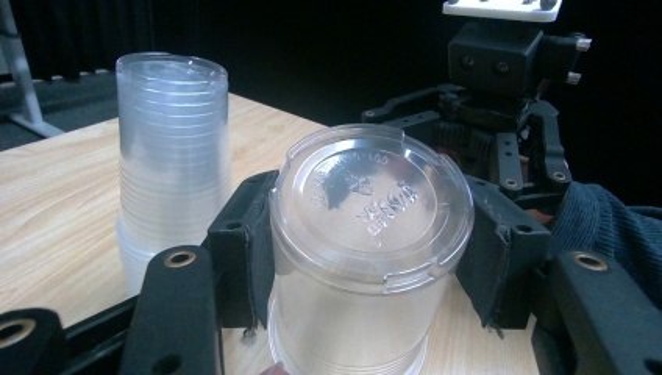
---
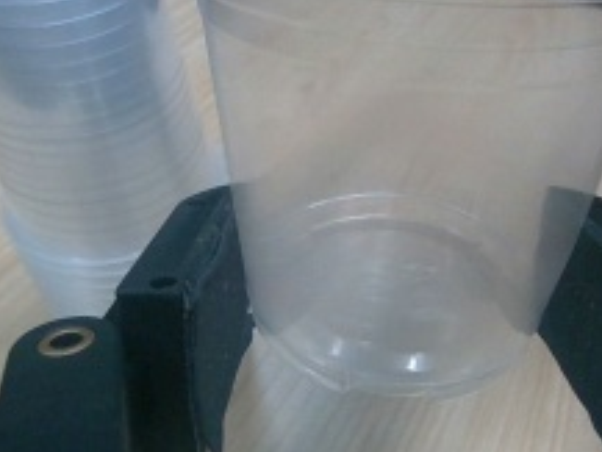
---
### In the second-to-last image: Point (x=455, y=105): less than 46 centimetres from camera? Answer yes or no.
yes

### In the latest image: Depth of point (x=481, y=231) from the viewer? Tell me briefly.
Roughly 7.4 centimetres.

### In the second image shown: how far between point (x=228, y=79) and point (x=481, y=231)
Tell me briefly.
Somewhere around 3.6 centimetres.

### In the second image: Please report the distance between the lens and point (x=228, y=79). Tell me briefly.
Around 7.4 centimetres.

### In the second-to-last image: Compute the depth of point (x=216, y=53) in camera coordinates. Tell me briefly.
About 126.2 centimetres from the camera.

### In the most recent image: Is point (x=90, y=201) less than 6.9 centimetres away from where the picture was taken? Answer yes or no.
no

